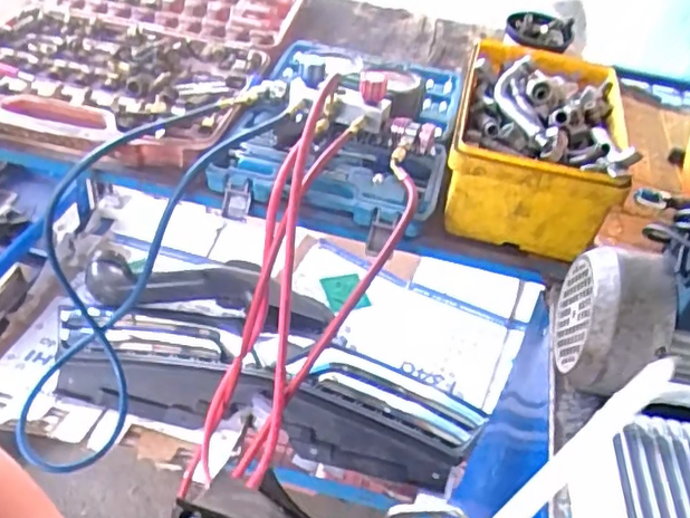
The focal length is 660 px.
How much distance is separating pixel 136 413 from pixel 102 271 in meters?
0.345

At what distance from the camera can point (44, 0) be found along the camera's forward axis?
3.304ft

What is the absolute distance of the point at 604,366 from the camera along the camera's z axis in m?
0.565

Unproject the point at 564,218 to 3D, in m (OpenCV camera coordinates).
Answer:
(0.247, -0.046, 0.746)

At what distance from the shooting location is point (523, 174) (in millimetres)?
718

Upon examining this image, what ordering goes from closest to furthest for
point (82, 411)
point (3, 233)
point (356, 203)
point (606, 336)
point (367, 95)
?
point (606, 336) → point (356, 203) → point (367, 95) → point (82, 411) → point (3, 233)

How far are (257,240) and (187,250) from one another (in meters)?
0.187

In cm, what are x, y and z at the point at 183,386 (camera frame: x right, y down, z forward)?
(-29.4, 23.3, 121.0)

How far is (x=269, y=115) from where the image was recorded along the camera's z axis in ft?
2.907

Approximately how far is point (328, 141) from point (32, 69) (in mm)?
408

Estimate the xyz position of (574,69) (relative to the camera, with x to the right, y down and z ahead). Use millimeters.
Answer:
(312, -258, 903)

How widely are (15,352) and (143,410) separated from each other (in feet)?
0.946

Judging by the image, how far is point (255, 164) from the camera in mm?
818

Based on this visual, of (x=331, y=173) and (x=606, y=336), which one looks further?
(x=331, y=173)

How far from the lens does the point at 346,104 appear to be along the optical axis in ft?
2.881

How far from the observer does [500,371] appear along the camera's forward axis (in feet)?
4.717

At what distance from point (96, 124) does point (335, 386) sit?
2.159ft

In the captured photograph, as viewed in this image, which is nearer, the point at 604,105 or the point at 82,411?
the point at 604,105

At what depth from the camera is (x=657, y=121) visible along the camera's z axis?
1080 millimetres

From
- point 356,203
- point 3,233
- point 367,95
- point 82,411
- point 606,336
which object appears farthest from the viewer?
point 3,233

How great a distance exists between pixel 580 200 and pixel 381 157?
0.882 feet

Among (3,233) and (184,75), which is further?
(3,233)

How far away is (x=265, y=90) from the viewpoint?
36.05 inches
